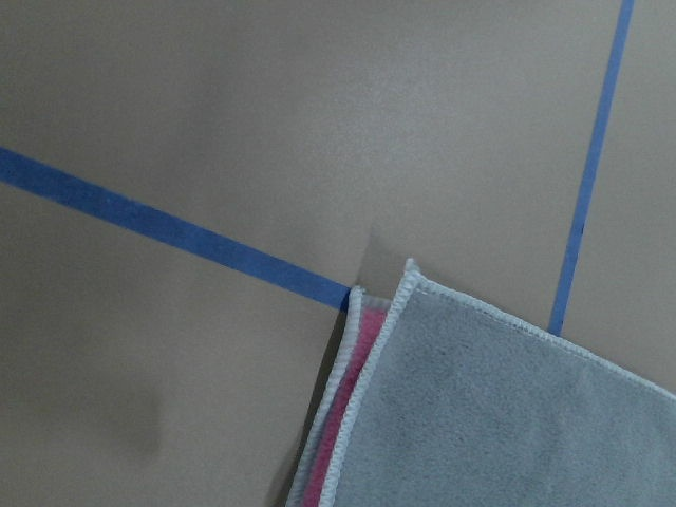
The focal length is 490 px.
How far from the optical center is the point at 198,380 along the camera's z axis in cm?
17.8

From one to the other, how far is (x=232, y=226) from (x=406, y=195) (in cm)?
8.0

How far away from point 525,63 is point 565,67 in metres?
0.030

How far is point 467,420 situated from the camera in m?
0.228

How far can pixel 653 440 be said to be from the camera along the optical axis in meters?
0.294

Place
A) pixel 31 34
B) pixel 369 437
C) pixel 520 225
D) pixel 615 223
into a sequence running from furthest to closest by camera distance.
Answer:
pixel 615 223 > pixel 520 225 > pixel 369 437 > pixel 31 34

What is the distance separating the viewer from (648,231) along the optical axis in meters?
0.297

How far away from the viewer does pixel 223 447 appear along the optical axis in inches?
7.15

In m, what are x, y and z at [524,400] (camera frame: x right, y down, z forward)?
(0.093, 0.072, 0.244)

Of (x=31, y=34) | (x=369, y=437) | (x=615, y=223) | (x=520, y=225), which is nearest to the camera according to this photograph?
(x=31, y=34)

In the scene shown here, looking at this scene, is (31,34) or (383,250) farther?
(383,250)

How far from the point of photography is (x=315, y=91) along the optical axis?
199mm

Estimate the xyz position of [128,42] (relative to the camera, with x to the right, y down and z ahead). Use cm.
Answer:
(-7.2, -7.3, 16.8)

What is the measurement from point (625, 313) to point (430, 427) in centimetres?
15.2

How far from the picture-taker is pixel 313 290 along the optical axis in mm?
198

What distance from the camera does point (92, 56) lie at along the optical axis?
16.3cm

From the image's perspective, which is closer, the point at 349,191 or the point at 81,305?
the point at 81,305

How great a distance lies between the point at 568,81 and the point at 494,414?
182mm

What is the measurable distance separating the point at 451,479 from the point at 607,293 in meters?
0.143

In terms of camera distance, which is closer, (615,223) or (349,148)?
(349,148)

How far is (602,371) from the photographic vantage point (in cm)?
27.5

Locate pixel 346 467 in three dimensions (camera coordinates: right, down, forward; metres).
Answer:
(0.004, 0.085, 0.196)
